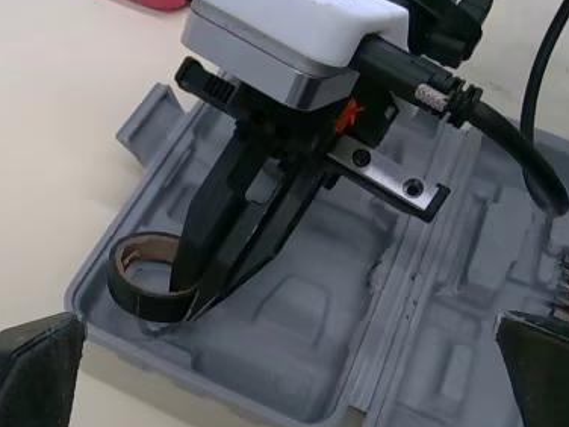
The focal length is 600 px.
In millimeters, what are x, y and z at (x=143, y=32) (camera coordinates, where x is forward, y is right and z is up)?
(357, -83, 106)

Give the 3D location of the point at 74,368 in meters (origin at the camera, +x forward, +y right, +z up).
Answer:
(0.091, -0.033, -0.025)

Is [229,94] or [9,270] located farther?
[9,270]

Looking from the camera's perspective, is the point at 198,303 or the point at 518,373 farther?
the point at 198,303

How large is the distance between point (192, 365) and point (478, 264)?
13.4cm

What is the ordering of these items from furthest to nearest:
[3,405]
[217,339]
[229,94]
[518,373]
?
1. [217,339]
2. [229,94]
3. [518,373]
4. [3,405]

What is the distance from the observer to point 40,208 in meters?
0.275

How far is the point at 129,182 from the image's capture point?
0.289 meters

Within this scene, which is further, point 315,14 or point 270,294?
point 270,294

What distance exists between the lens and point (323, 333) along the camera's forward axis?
0.249 meters

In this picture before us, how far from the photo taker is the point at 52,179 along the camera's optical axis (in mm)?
285

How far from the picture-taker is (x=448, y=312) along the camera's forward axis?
0.261m

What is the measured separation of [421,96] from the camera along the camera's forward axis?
155 mm

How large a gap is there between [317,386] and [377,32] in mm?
141

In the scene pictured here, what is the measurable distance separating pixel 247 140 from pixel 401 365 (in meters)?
0.107

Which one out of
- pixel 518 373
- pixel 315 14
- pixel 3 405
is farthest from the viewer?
pixel 315 14

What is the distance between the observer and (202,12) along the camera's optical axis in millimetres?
154

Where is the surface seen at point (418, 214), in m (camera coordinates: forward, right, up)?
(0.201, 0.044, -0.001)

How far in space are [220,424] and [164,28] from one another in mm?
240

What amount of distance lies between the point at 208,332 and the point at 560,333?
17.4cm

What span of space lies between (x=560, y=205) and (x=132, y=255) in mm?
163

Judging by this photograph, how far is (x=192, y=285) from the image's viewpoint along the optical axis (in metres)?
0.222

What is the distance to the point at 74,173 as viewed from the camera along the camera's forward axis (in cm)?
28.9
